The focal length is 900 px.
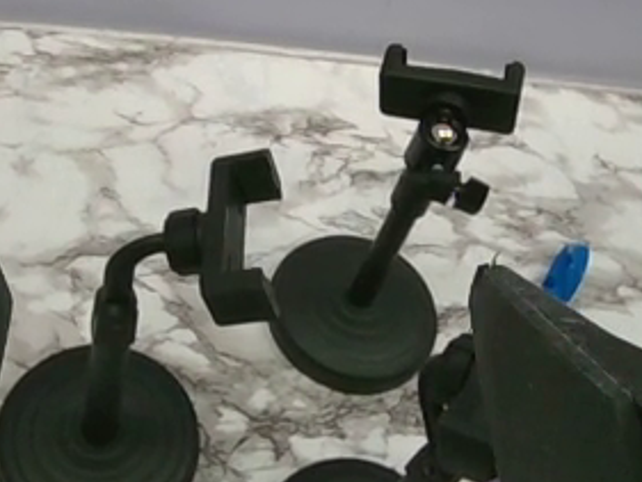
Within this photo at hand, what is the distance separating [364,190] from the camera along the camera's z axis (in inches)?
26.05

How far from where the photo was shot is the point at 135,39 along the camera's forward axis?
0.695 m

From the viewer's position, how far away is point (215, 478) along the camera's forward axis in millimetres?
507

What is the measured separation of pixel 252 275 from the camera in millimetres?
334

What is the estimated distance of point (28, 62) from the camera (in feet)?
2.147

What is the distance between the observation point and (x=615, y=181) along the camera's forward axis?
0.734 meters

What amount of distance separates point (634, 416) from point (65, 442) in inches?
17.08

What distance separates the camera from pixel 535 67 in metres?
0.792

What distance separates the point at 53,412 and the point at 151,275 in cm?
11.9

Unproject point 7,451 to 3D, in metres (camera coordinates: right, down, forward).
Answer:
(-0.165, 0.110, 0.472)

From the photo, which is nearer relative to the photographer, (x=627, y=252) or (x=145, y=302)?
(x=145, y=302)

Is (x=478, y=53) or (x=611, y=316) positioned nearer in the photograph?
(x=611, y=316)

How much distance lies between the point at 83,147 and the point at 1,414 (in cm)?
21.1

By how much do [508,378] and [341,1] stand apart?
2.015ft

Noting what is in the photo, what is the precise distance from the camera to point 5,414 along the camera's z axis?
1.581 ft

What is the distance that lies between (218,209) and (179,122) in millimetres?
320

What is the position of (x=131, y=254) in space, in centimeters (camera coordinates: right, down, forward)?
(-7.6, 0.5, 35.7)

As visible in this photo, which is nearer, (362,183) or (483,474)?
(483,474)

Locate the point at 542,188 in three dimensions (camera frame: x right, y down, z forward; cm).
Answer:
(17.3, -4.2, 71.0)

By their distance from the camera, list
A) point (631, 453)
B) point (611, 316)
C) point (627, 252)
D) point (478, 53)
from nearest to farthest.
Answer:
1. point (631, 453)
2. point (611, 316)
3. point (627, 252)
4. point (478, 53)

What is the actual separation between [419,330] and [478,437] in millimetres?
273

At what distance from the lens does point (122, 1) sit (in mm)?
683

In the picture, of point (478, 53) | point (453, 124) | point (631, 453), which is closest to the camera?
point (631, 453)
